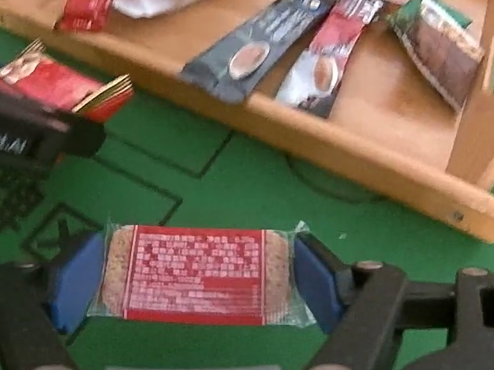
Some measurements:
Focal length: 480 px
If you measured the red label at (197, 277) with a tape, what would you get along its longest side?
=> 1.6 inches.
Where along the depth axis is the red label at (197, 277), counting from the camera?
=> I'd estimate 5.2 inches.
